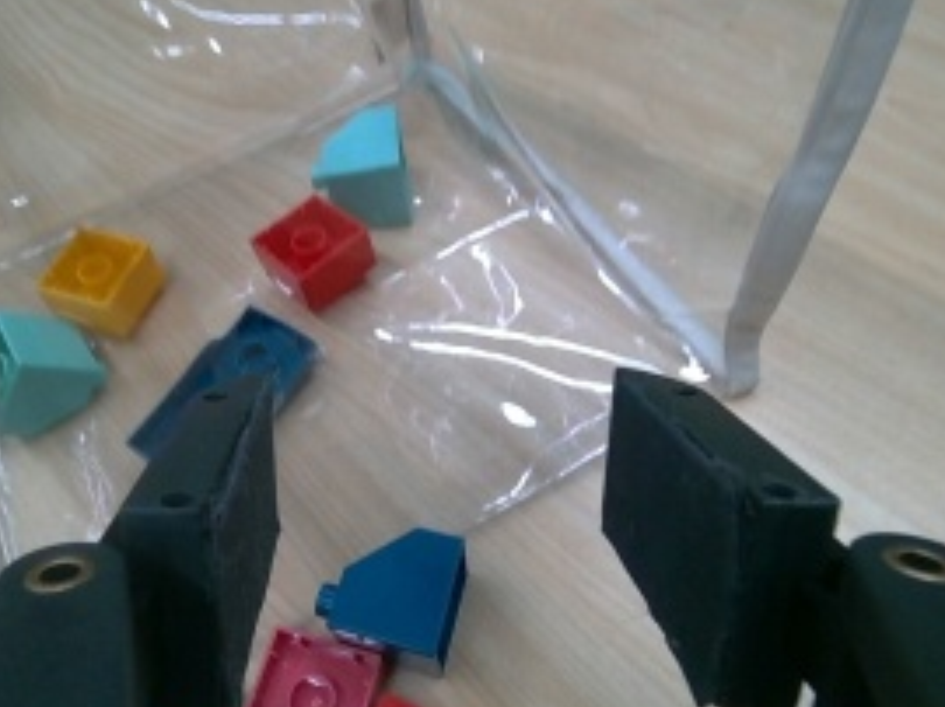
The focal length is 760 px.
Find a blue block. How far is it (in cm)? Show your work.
Location: (390, 610)
Edges: (340, 578), (455, 607)
Size in the image = √((455 - 340)² + (607 - 578)²) = 119 px
Real size ≈ 3.0 cm
Distance = focal length · real size / size in the image = 760 · 3.0 / 119 = 19.2 cm
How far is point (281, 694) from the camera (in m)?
0.204
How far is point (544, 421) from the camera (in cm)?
24.7
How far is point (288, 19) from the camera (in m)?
0.376
